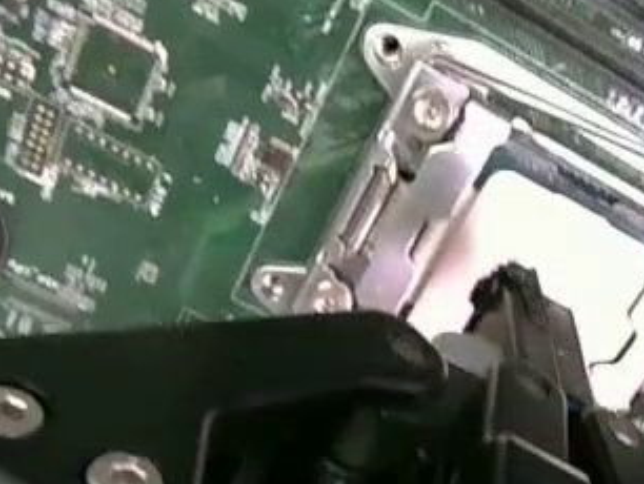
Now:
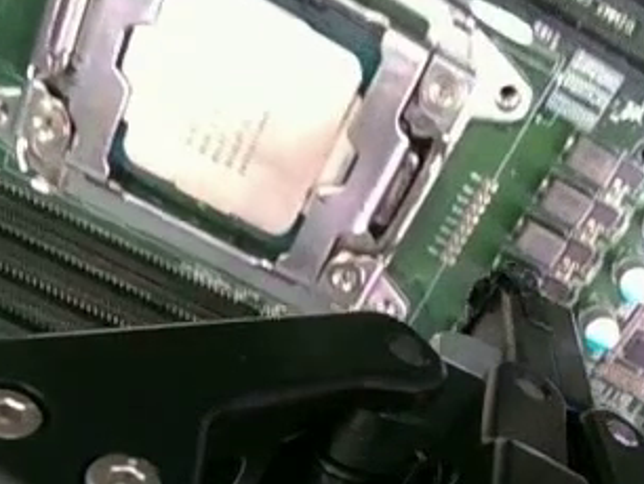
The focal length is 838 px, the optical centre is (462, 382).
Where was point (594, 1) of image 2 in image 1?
out of view
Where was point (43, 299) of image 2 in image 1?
hidden
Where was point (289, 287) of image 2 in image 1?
hidden
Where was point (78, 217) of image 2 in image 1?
hidden
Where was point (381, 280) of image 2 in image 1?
hidden
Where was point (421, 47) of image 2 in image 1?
out of view
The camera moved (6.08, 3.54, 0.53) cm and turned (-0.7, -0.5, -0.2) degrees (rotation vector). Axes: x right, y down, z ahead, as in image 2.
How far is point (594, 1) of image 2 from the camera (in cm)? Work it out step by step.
Match in image 1: out of view, so can't triangulate
Estimated depth ≈ 16.4 cm
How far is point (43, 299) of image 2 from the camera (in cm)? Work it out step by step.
Match in image 1: hidden, so can't triangulate
Estimated depth ≈ 20.0 cm
